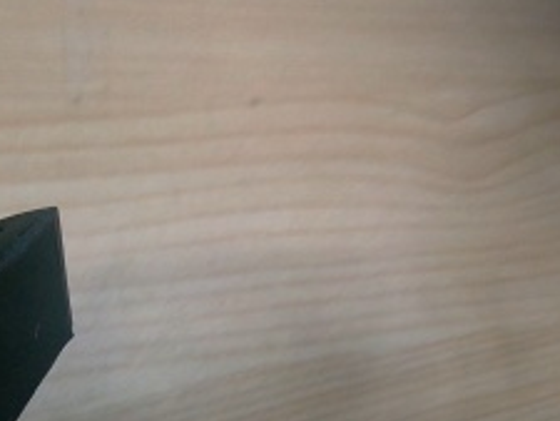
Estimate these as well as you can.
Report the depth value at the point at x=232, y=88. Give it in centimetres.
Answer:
Close to 17.7 cm.
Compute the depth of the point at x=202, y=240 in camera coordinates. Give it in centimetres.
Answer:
Estimated at 14.5 cm.
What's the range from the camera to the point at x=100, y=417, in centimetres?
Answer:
Its depth is about 11.6 cm.
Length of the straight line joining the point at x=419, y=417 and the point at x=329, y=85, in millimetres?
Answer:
It comes to 109 mm.
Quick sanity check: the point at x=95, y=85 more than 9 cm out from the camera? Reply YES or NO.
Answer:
YES
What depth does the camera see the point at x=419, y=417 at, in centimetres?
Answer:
The point at x=419, y=417 sits about 12.8 cm away.
